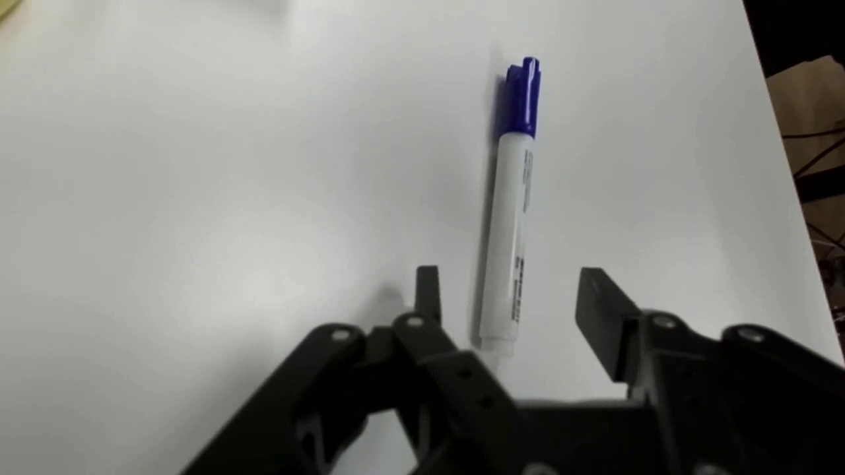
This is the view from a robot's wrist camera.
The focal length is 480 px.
[INFO] the marker at x=511, y=192 span (m): 0.13
[INFO] the marker at x=511, y=192 distance to camera (m): 0.21
